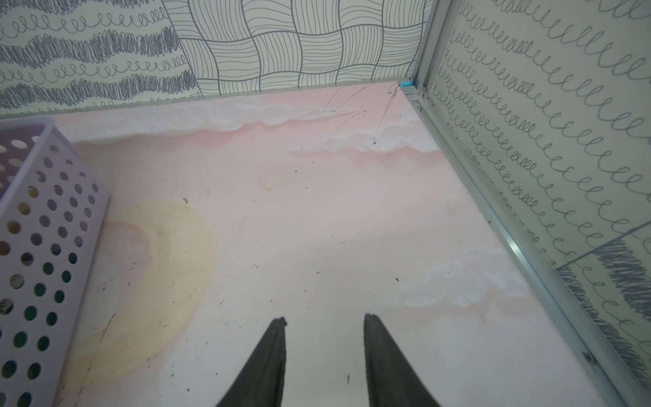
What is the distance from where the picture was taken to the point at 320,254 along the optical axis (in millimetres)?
211

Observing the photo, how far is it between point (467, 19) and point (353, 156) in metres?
0.25

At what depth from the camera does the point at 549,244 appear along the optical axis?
0.24 metres

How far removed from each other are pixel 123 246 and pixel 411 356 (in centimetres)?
26.4

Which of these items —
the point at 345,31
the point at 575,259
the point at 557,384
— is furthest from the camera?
the point at 345,31

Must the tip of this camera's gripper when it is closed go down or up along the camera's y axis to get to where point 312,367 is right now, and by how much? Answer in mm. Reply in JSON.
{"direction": "down", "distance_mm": 61}

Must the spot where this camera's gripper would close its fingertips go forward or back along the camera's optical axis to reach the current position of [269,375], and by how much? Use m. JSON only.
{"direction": "back", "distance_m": 0.025}

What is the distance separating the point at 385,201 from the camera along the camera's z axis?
0.24m

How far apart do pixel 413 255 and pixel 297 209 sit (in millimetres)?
121

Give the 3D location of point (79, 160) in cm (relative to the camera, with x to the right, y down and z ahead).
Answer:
(-21.6, -3.3, 20.2)

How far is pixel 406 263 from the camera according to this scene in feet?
0.68

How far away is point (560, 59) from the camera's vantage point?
215mm

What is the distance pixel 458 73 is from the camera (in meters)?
0.34

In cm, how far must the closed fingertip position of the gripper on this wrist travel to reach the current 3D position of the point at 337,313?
9.4

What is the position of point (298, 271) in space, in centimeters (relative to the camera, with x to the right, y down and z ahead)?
(-2.1, 5.8, 20.1)

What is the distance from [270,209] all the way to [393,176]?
0.14 metres

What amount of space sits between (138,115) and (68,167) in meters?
0.20

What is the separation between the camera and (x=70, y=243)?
17.4 cm

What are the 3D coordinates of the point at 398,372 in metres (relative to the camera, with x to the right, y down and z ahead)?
(0.021, 0.045, 0.063)

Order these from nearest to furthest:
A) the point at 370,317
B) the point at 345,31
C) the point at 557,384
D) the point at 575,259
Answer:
the point at 370,317
the point at 557,384
the point at 575,259
the point at 345,31

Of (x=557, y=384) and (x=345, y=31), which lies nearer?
(x=557, y=384)

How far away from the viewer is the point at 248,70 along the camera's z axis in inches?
15.02

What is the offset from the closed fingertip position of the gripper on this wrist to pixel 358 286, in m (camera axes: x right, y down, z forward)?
(0.030, 0.018, 0.099)

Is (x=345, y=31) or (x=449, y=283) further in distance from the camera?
(x=345, y=31)

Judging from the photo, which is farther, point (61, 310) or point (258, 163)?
point (258, 163)

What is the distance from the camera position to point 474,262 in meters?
0.21
